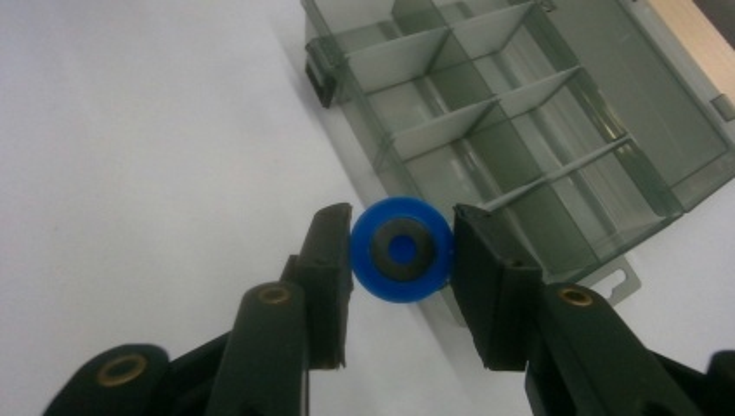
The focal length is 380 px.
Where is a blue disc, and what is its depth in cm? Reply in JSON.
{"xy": [401, 221], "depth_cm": 8.8}
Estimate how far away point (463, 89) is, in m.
0.210
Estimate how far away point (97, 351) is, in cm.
16.0
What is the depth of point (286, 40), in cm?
22.8
